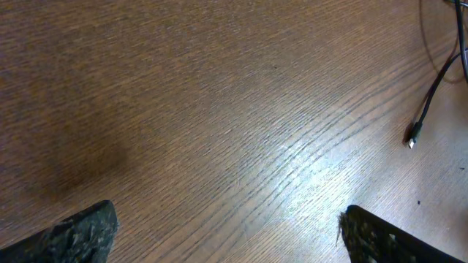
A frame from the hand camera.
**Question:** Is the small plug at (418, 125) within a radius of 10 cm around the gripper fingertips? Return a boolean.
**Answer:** False

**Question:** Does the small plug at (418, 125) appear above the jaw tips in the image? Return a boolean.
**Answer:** True

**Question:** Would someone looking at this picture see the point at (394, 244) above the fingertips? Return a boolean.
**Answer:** False

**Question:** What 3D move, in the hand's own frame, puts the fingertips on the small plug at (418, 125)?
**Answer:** 18.5 cm to the right, 2.5 cm down, 14.5 cm forward

